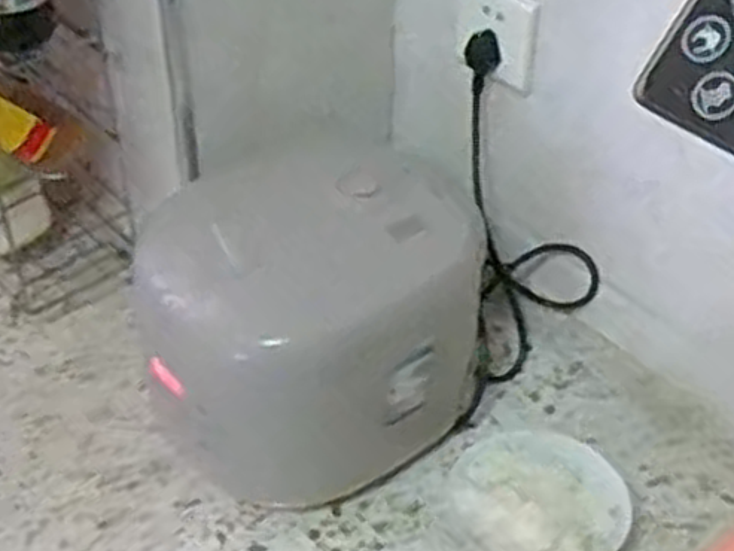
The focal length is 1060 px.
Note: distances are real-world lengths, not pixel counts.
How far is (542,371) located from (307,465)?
0.260 metres

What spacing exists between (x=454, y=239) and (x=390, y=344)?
0.298 ft

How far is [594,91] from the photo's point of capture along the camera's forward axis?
34.51 inches

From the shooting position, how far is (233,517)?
2.799ft

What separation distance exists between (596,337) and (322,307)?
304 millimetres

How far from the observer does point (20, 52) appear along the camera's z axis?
0.858 meters

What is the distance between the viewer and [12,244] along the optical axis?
102.3 cm

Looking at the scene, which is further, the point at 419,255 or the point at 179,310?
the point at 179,310

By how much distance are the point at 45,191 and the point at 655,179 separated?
1.815ft

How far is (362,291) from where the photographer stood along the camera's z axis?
2.555 feet

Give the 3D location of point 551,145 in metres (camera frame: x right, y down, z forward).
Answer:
(0.157, -0.111, 0.914)

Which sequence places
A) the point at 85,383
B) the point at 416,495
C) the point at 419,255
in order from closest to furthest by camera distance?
the point at 419,255 < the point at 416,495 < the point at 85,383

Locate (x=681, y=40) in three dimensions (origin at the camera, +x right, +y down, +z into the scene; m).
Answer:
(0.079, -0.059, 0.271)

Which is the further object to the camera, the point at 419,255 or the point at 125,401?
the point at 125,401

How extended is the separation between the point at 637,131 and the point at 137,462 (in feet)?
1.632

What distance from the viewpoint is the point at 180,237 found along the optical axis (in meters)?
0.882

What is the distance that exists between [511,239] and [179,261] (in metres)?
0.301

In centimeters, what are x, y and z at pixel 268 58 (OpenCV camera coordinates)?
(-8.4, -18.5, 90.2)

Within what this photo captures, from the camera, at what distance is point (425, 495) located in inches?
34.46

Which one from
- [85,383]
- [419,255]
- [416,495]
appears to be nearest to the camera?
[419,255]

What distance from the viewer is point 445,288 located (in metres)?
0.779

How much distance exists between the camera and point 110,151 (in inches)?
38.15

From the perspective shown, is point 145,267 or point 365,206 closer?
point 365,206
